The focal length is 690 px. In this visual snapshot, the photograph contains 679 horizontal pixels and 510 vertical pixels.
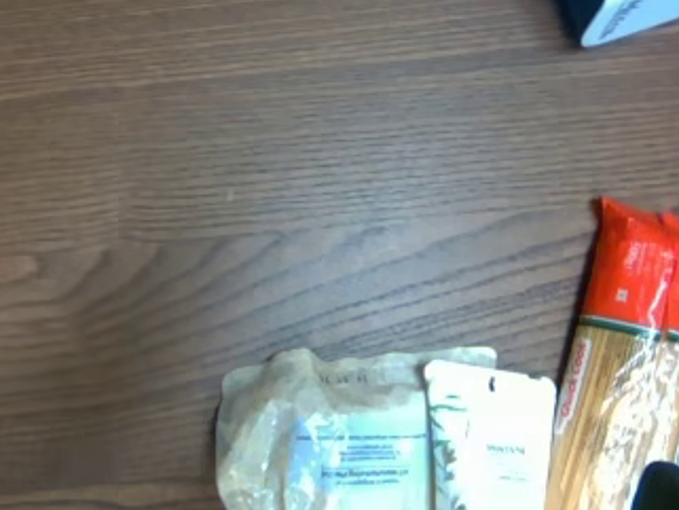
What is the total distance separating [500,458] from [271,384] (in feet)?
0.38

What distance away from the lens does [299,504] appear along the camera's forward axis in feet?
1.05

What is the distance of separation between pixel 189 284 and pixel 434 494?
160mm

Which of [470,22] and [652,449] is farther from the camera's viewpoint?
[470,22]

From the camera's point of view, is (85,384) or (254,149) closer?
(85,384)

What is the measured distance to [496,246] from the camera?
1.252ft

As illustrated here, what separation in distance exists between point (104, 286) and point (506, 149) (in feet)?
0.76

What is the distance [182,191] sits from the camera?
0.36 m

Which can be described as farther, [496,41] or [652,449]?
[496,41]

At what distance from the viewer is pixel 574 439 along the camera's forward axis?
354mm

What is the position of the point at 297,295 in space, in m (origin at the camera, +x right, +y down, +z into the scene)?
(-0.023, 0.021, 0.365)

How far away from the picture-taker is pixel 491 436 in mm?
343

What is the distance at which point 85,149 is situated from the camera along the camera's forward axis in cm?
36.0

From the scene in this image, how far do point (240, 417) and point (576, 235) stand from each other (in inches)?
8.06

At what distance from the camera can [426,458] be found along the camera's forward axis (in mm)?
337

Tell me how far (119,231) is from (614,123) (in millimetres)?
278

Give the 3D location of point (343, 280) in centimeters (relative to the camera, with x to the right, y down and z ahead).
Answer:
(0.1, 1.4, 36.9)

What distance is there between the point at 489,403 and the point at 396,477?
0.195 ft

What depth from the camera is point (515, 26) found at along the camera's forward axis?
400 mm

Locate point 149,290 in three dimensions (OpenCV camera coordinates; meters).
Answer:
(-0.101, 0.019, 0.355)

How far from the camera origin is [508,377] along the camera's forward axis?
0.36m
